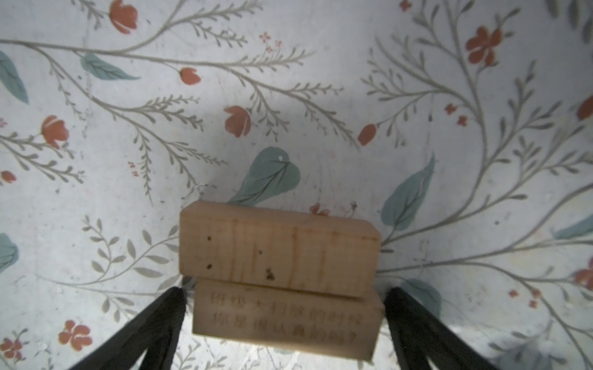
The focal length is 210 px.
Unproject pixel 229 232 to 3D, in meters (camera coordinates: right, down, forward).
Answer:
(-0.021, 0.018, 0.077)

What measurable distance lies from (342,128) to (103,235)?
115 millimetres

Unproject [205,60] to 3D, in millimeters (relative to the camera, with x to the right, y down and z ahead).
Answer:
(-32, -44, 81)

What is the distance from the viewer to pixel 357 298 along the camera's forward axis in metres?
0.08

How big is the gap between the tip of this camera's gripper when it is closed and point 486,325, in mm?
96

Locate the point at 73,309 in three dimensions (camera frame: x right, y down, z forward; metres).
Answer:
(-0.104, 0.059, 0.101)

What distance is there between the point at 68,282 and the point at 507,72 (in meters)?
0.21

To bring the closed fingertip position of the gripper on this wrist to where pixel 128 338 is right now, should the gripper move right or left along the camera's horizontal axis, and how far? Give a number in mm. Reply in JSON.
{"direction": "left", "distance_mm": 47}

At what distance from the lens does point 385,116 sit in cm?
8.3

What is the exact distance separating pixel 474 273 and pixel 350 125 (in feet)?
0.28

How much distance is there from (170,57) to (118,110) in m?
0.03

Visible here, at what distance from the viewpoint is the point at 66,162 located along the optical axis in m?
0.09

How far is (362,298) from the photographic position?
0.08 metres

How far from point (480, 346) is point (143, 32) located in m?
0.20

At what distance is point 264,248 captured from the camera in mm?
78

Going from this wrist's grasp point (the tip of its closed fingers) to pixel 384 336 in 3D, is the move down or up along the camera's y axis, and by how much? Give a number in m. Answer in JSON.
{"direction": "down", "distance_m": 0.020}

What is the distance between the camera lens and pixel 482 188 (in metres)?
0.09

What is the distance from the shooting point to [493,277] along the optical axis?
9.3cm

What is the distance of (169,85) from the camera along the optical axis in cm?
8.3

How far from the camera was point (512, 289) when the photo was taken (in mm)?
93

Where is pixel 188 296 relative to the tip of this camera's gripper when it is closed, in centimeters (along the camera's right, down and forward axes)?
(-4.5, 0.1, 0.4)

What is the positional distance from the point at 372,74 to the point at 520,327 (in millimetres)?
128
